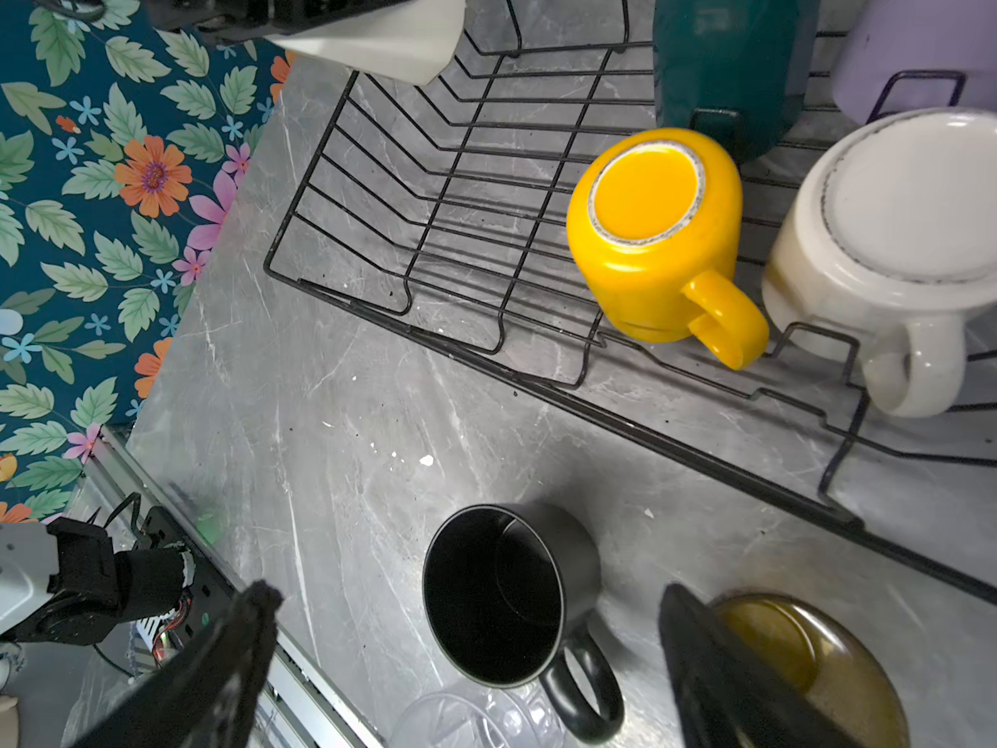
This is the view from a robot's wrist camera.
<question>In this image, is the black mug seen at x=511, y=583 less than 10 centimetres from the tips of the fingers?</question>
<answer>no</answer>
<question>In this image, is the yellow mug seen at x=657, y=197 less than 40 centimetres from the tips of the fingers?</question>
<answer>yes</answer>
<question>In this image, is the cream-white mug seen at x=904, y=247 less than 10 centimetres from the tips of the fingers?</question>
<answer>no</answer>
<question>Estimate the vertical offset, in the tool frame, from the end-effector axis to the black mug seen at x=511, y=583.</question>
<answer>down: 17.8 centimetres</answer>
